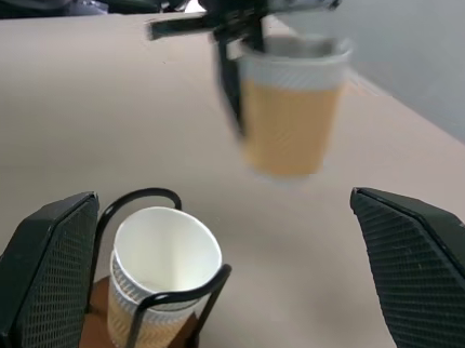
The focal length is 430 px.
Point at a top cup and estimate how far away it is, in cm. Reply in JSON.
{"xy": [167, 251], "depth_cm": 30.2}
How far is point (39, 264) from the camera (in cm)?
6.8
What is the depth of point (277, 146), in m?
0.269
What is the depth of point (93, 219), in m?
0.100
